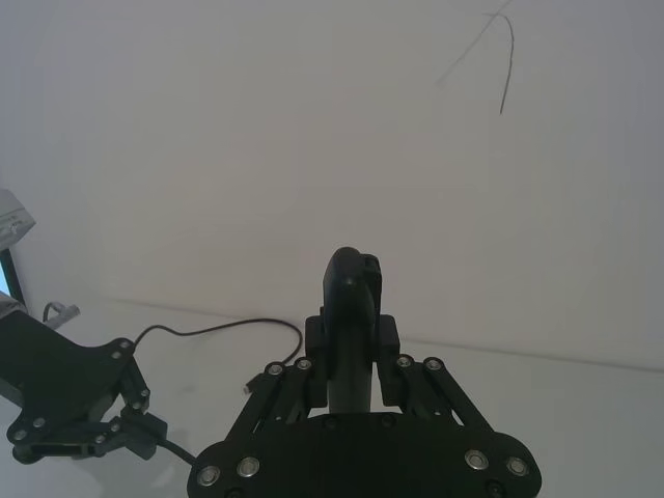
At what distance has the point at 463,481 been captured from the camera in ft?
0.317

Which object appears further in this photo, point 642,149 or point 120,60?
point 120,60

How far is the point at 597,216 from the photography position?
0.481 meters

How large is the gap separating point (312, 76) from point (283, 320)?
0.381 metres

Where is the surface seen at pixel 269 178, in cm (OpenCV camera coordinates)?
(-9.3, -10.1, 58.6)

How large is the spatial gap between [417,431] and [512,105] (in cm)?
44.7

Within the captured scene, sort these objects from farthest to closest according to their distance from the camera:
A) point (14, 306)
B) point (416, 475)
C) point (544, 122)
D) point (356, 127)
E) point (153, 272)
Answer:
point (153, 272) > point (356, 127) > point (544, 122) > point (14, 306) > point (416, 475)

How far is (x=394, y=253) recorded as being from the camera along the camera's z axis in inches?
22.65

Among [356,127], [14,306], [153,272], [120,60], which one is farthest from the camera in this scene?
[153,272]

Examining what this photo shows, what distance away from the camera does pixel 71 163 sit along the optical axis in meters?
0.685

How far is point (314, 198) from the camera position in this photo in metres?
0.578

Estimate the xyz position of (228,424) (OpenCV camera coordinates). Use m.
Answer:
(-0.122, 0.204, 0.470)

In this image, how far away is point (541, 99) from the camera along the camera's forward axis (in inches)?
17.76

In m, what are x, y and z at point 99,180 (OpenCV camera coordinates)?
(-0.395, -0.116, 0.681)

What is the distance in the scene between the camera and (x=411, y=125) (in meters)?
0.501

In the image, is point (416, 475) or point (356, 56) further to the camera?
point (356, 56)

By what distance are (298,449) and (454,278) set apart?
1.609 ft

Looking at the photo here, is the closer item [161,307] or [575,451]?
[575,451]

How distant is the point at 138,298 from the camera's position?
30.33 inches

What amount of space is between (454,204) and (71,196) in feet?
2.136

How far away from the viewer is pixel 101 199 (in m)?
0.696

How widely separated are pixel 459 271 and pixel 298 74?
0.336 meters

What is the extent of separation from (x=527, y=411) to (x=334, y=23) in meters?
0.507
